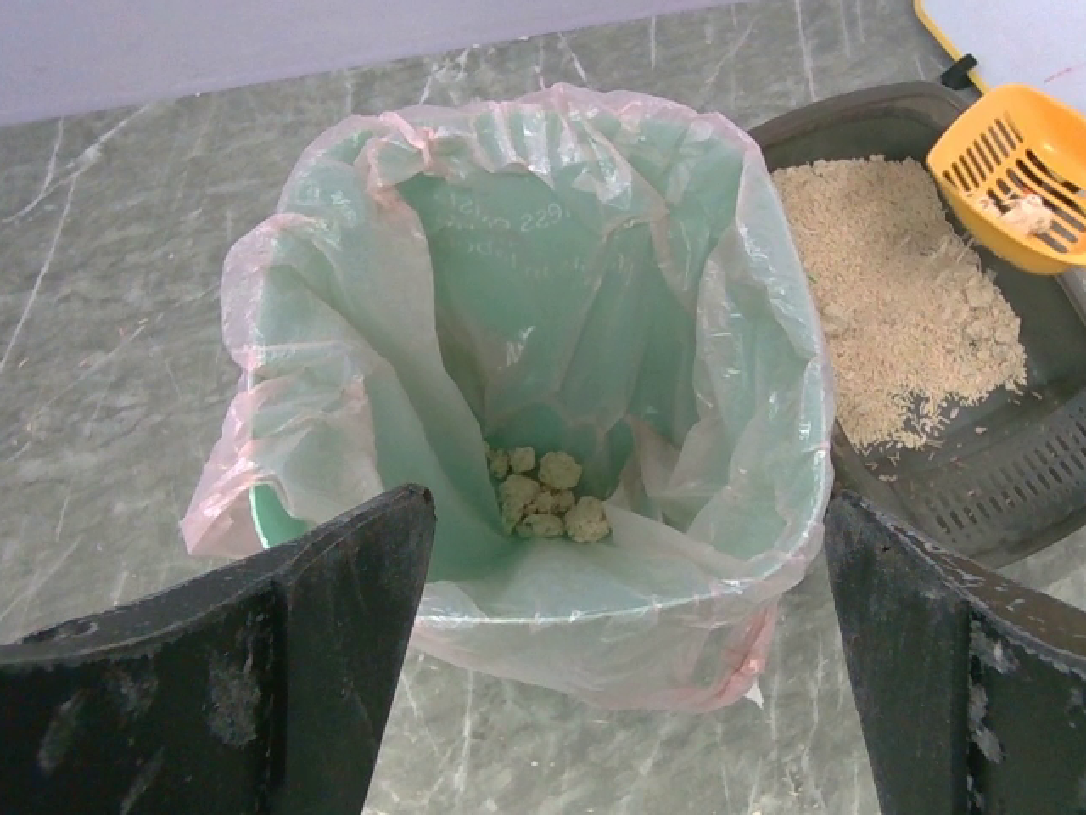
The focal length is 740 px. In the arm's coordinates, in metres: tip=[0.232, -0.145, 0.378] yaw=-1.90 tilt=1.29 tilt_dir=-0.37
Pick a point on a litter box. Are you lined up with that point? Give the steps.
Litter box: at (1039, 454)
Spot straight below the gripper: (595, 590)
Gap right in the picture ~ 0.308 m
Gap up in the picture ~ 0.128 m
Picture right, in the arm's axes = (cos(yaw), sin(yaw)) = (cos(-1.90), sin(-1.90)) = (-0.323, -0.946)
Picture up, in the arm's axes = (-sin(yaw), cos(yaw)) = (0.946, -0.323)
Move = gap right * picture right + gap up * picture up = 0.308 * (-0.323, -0.946) + 0.128 * (0.946, -0.323) = (0.022, -0.333) m
New position = tip + move = (0.232, -0.145) + (0.022, -0.333) = (0.254, -0.478) m
Distance to move = sqrt(0.022**2 + (-0.333)**2) = 0.334 m
Lined up (within 0.02 m)? 0.334 >= 0.02, so no
